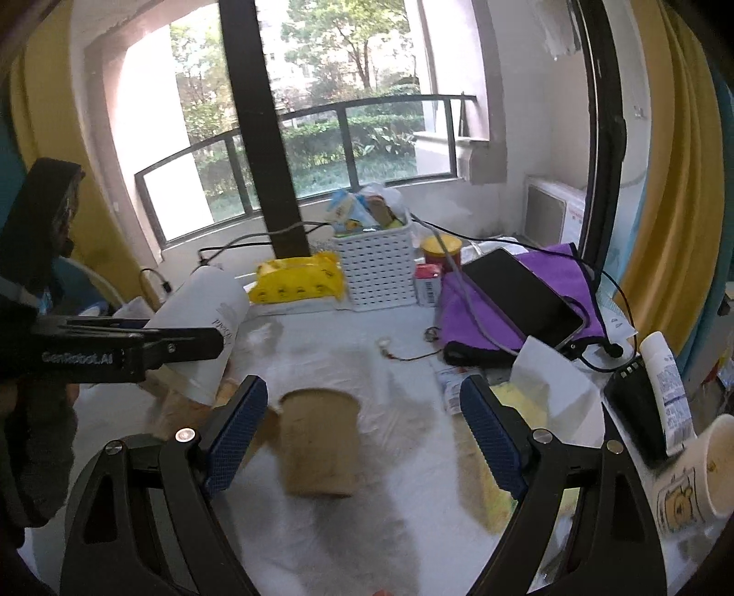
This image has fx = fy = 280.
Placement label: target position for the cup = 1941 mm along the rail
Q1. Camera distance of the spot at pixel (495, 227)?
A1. 6.7 feet.

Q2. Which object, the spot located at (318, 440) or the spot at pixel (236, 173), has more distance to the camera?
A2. The spot at pixel (236, 173).

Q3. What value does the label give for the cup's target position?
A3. 1941 mm

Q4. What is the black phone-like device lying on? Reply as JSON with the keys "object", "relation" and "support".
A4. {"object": "black phone-like device", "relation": "on", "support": "purple cloth or pouch"}

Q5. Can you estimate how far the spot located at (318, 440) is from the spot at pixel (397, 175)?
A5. 7.0 feet.

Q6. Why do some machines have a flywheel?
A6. A flywheel stores rotational energy and helps keep the machine's speed steady.

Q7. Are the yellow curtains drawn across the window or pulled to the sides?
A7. Pulled to the sides

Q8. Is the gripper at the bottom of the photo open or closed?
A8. Open

